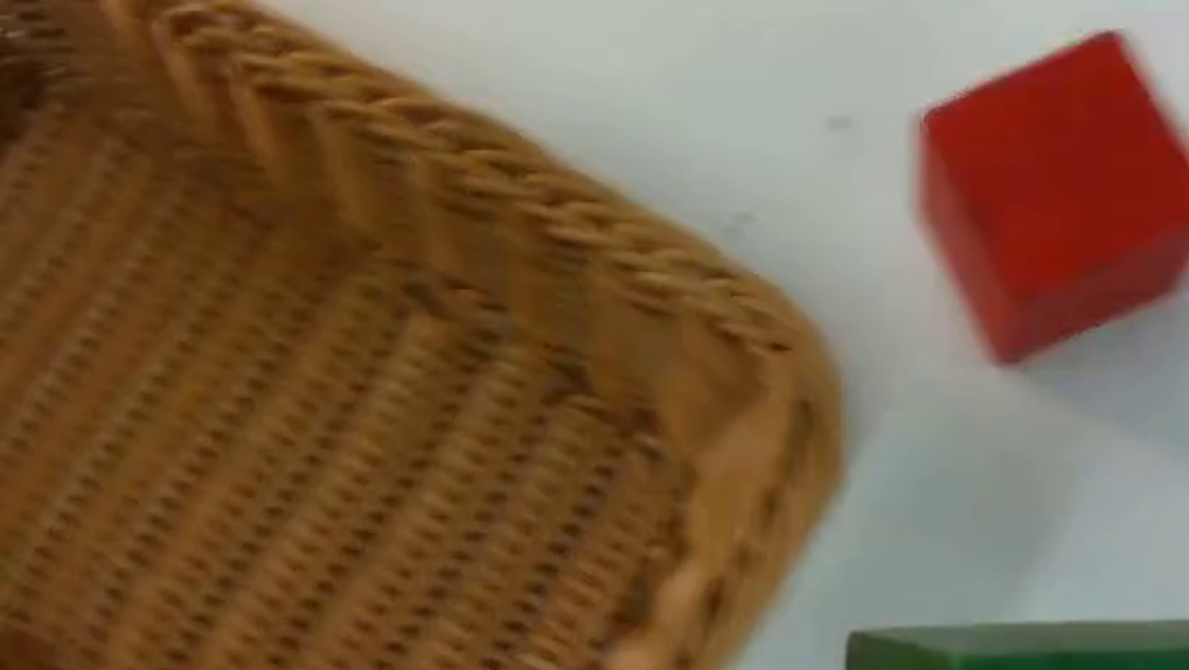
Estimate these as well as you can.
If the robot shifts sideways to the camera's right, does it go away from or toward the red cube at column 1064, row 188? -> toward
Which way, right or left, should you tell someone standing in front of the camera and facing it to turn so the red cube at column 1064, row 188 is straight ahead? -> left
